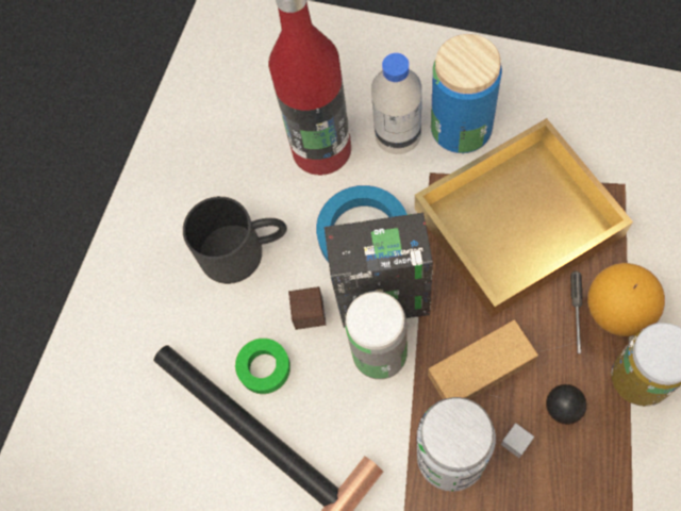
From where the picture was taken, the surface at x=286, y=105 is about 36.0 in away.
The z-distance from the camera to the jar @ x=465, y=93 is 36.2 in.
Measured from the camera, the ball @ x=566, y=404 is 34.4 in away.
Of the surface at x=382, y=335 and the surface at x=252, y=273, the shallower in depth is the surface at x=382, y=335.
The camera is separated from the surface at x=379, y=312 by 32.9 in.
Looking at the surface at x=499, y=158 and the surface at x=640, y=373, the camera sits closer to the surface at x=640, y=373.
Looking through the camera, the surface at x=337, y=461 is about 35.9 in away.
